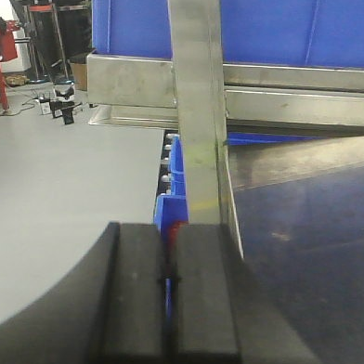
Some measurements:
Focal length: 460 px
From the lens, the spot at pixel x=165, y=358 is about 8 cm away.
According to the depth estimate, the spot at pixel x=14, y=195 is 245 cm from the camera.
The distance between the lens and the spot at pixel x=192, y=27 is 56 cm.
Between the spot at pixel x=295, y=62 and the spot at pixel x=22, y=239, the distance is 166 cm.
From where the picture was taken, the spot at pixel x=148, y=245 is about 10 cm away.
